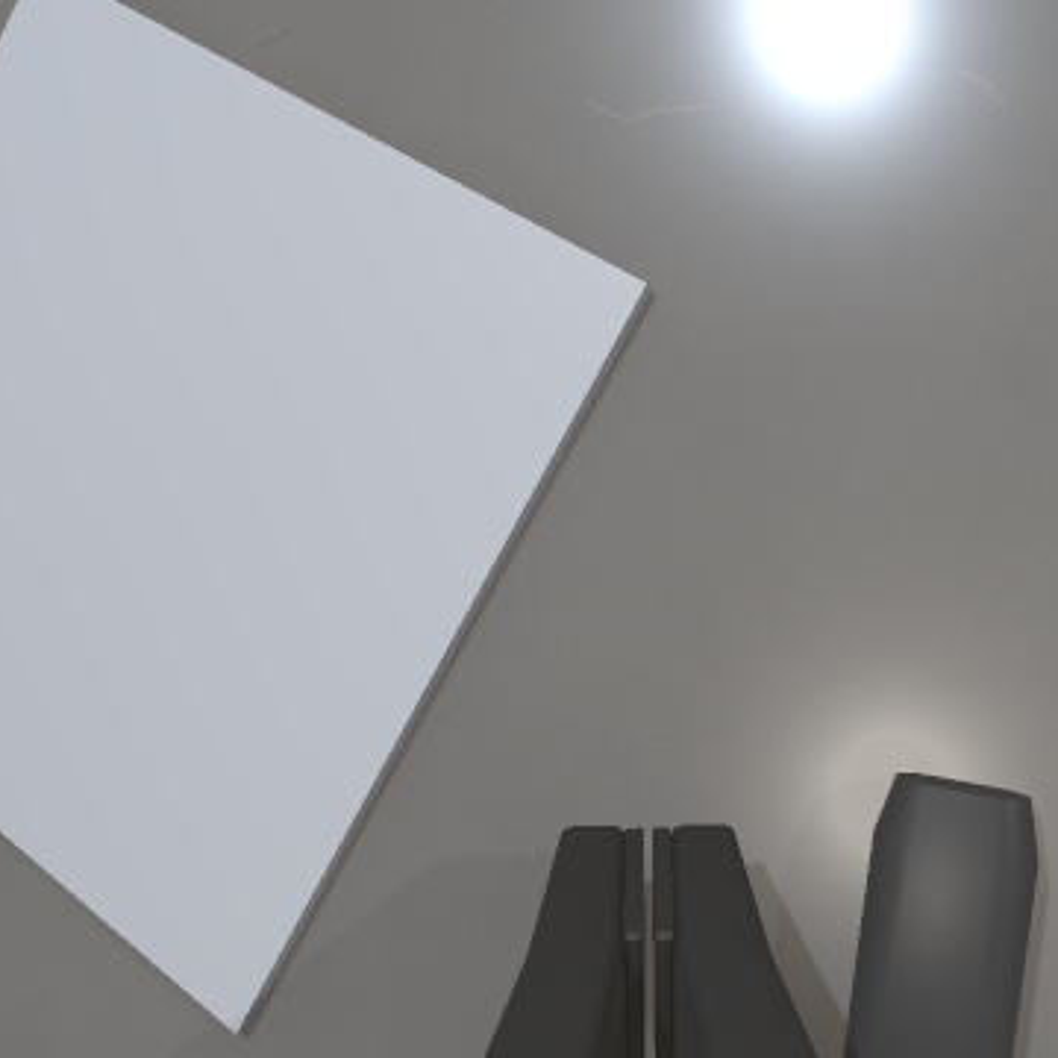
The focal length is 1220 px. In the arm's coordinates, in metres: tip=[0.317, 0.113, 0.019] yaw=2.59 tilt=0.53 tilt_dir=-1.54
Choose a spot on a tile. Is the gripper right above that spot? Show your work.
Tile: pixel (177, 474)
Going straight down, the gripper lands at: (670, 879)
Error right in the image ≈ -0.064 m
Error up in the image ≈ 0.047 m
Image right, in the arm's axes = (cos(yaw), sin(yaw)) = (cos(2.59), sin(2.59)) = (-0.852, 0.524)
Image up, in the arm's axes = (-sin(yaw), cos(yaw)) = (-0.524, -0.852)
Move = error right × image right + error up × image up = -0.064 × (-0.852, 0.524) + 0.047 × (-0.524, -0.852) = (0.030, -0.074) m
New position = tip + move = (0.317, 0.113) + (0.030, -0.074) = (0.347, 0.039) m
Length of the move = √(0.030² + (-0.074)²) = 0.080 m
Lined up (within 0.02 m)? 0.080 ≥ 0.02, so no
